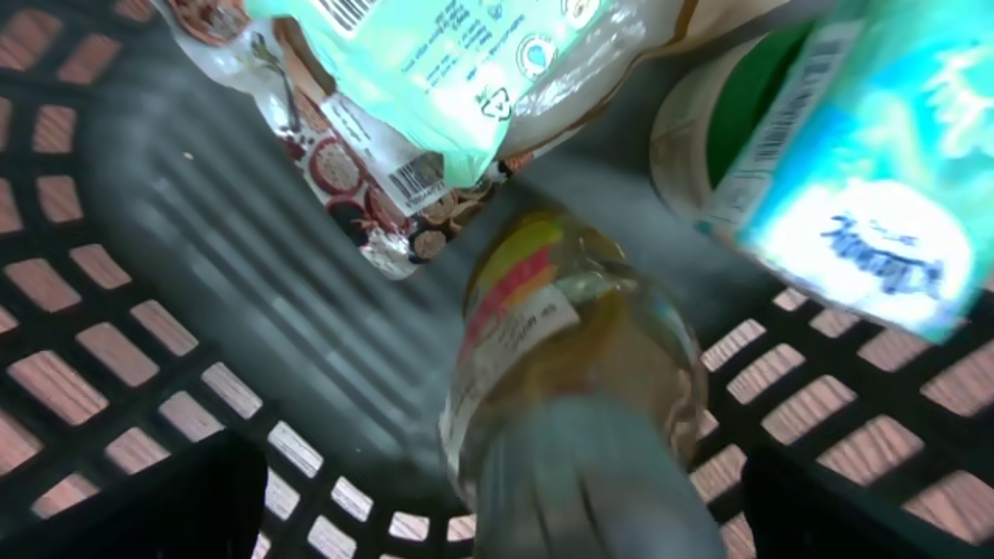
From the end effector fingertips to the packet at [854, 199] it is 0.086 meters.
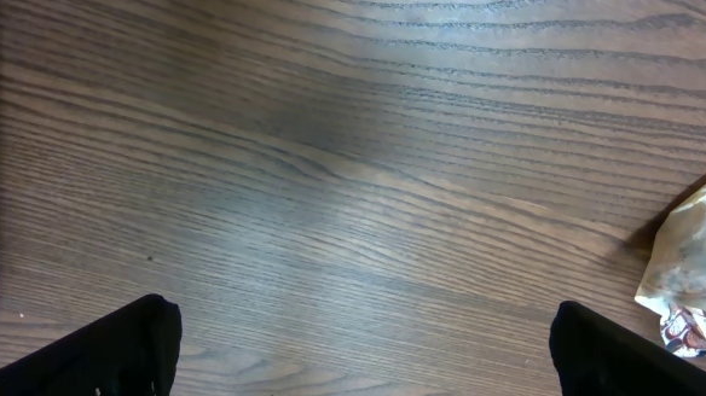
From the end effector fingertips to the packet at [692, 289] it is 0.236 meters.
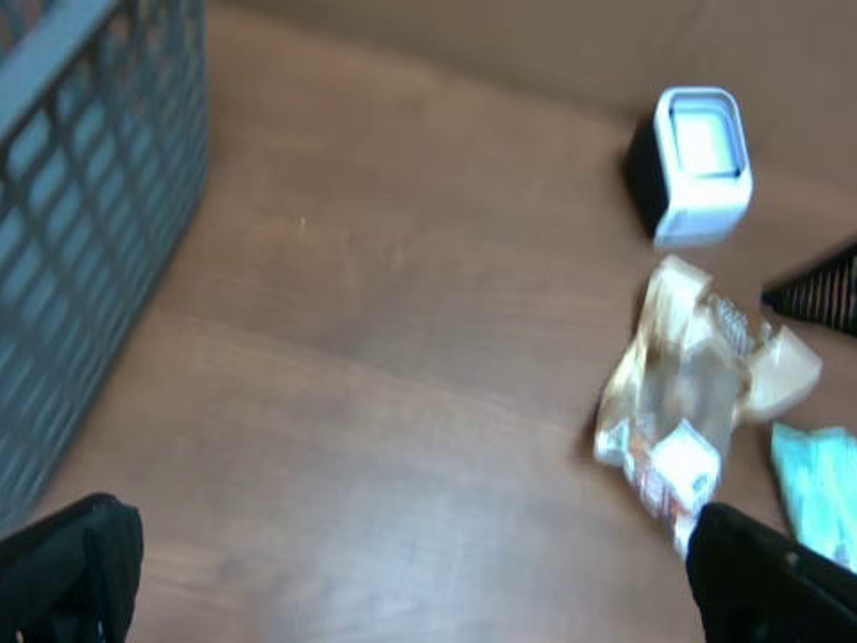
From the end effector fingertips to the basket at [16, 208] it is 0.229 meters.
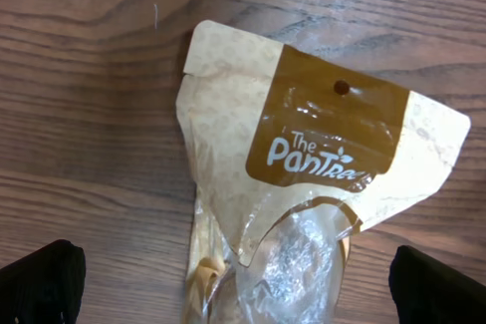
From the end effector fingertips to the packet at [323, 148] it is 0.077 meters.
